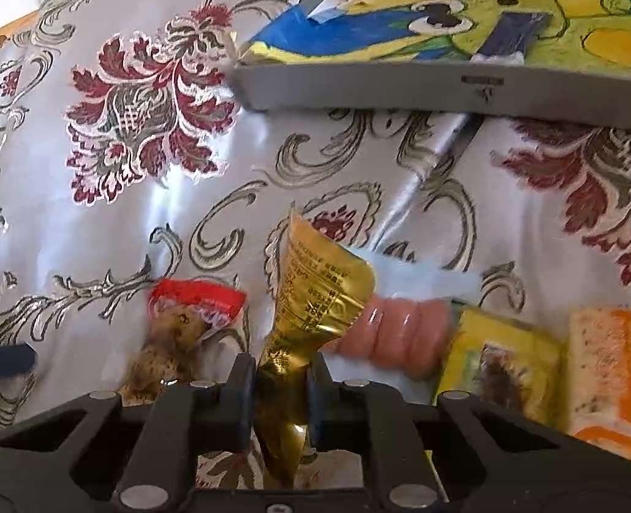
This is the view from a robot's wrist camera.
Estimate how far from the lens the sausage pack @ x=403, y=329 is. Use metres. 0.20
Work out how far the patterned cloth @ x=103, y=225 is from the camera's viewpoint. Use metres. 0.28
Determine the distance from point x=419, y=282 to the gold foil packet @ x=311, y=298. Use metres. 0.10
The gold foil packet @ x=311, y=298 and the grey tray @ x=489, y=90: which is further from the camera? grey tray
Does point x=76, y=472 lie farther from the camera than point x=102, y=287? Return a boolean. False
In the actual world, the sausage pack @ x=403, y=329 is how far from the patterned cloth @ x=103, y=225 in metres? 0.21
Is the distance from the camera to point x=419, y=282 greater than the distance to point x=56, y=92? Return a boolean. False
